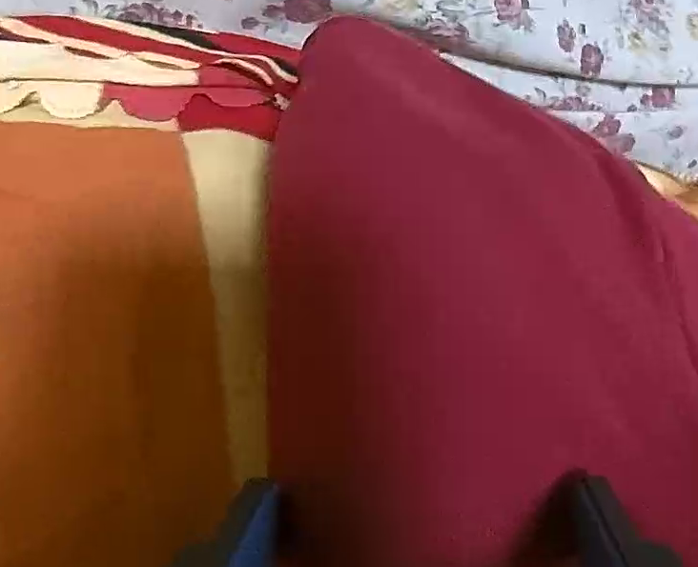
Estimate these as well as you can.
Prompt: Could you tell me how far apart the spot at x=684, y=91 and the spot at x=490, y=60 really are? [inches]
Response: 6.6 in

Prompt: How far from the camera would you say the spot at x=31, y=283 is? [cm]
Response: 15.8 cm

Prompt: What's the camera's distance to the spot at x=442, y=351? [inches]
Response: 5.0 in

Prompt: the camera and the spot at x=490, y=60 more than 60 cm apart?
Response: no

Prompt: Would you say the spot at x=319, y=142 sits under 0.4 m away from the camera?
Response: yes

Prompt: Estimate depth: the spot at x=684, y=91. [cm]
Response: 35.8 cm

